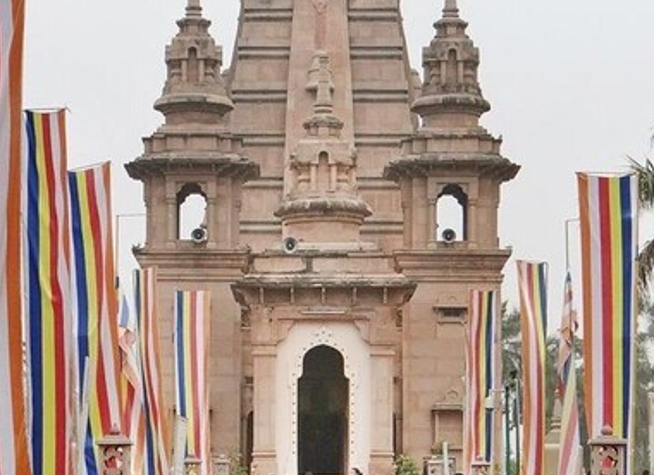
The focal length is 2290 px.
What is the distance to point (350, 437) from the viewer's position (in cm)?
7521

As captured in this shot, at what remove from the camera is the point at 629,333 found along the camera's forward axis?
93.9 feet

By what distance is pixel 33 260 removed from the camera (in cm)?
2273

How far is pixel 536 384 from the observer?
1446 inches

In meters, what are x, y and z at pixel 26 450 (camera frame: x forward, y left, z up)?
(19.53, 2.56, -1.81)

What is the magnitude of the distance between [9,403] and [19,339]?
1.80 feet

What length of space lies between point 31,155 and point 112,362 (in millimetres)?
5658

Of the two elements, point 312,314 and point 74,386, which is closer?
point 74,386

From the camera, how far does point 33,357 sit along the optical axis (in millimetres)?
22277

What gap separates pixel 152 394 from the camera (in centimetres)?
3839

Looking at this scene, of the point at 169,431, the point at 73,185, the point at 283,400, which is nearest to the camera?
the point at 73,185

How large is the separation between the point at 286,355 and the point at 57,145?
52362mm

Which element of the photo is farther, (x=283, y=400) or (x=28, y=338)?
(x=283, y=400)

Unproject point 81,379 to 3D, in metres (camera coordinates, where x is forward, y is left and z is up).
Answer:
(27.44, 2.94, -1.70)

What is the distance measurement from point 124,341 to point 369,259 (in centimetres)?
3982

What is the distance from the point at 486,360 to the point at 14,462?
1053 inches

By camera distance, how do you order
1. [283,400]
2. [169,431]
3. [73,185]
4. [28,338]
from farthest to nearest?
[283,400] > [169,431] > [73,185] > [28,338]

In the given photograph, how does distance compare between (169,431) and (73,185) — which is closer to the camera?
(73,185)

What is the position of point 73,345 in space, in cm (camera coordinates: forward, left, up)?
(2440, 270, -115)

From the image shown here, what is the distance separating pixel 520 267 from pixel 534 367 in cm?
325

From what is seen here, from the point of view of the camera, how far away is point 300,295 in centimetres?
7546

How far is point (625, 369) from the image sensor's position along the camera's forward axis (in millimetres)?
28354

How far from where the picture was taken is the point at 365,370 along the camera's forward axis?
248 feet
